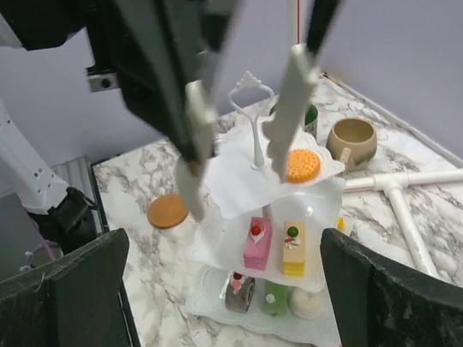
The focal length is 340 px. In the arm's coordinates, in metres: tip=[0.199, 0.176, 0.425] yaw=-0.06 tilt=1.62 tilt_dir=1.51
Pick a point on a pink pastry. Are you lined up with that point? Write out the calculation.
Pink pastry: pixel (259, 239)
Going straight down, the gripper lands: below the image
Gap right in the image ~ 0.008 m
Gap up in the image ~ 0.170 m
Image right, in the arm's axes = (cos(yaw), sin(yaw)) = (cos(-0.06), sin(-0.06)) = (0.998, -0.060)
Image up, in the arm's axes = (-sin(yaw), cos(yaw)) = (0.060, 0.998)
Move = gap right * image right + gap up * image up = 0.008 * (0.998, -0.060) + 0.170 * (0.060, 0.998) = (0.018, 0.169) m
Target = tip + move = (0.199, 0.176) + (0.018, 0.169) = (0.217, 0.345) m
Length of the move = sqrt(0.018**2 + 0.169**2) = 0.170 m
Lined up (within 0.02 m)? 0.170 >= 0.02, so no
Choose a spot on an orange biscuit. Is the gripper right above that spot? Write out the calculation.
Orange biscuit: pixel (304, 163)
Going straight down, the gripper lands: below the image
Gap right in the image ~ 0.068 m
Gap up in the image ~ 0.199 m
Image right, in the arm's axes = (cos(yaw), sin(yaw)) = (cos(-0.06), sin(-0.06)) = (0.998, -0.060)
Image up, in the arm's axes = (-sin(yaw), cos(yaw)) = (0.060, 0.998)
Move = gap right * image right + gap up * image up = 0.068 * (0.998, -0.060) + 0.199 * (0.060, 0.998) = (0.080, 0.195) m
Target = tip + move = (0.199, 0.176) + (0.080, 0.195) = (0.279, 0.371) m
Length of the move = sqrt(0.080**2 + 0.195**2) = 0.211 m
Lined up (within 0.02 m)? 0.211 >= 0.02, so no
